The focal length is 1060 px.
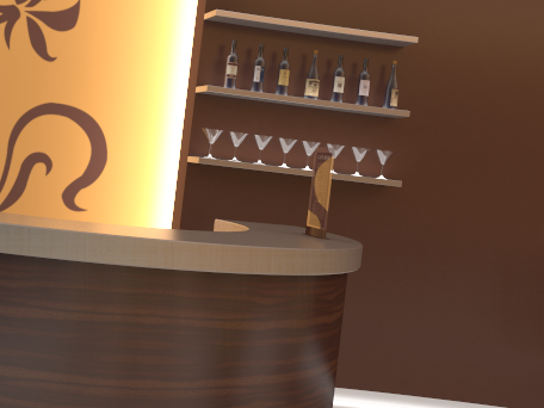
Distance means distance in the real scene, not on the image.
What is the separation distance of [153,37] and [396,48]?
5.25 ft

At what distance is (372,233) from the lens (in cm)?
670

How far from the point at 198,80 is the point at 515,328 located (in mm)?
2490

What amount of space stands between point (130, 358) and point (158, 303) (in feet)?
0.68

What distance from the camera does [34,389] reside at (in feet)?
11.6

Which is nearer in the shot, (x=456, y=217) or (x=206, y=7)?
(x=206, y=7)

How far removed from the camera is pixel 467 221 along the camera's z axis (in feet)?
22.2

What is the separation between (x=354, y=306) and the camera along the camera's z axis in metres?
6.71

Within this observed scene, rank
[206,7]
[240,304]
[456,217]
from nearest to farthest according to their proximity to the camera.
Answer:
[240,304] < [206,7] < [456,217]

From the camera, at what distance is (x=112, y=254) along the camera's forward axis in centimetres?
353

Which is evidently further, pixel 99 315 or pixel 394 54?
pixel 394 54

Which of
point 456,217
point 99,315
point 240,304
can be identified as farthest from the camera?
point 456,217

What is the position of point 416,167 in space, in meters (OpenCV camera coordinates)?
(0.89, -0.23, 6.73)

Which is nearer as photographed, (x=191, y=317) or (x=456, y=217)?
(x=191, y=317)

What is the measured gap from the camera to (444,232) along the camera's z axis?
6.77 m

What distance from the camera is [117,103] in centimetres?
692

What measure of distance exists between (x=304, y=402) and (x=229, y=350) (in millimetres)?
555

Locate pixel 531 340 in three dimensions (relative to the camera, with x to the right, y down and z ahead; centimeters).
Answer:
(158, 83, 683)

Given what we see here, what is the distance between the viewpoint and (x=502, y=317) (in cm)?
682

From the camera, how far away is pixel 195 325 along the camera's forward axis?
3753 mm

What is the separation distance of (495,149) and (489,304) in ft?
3.15

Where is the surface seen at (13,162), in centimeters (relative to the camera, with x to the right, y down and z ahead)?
(-165, -26, 663)

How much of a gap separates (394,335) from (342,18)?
6.53 feet
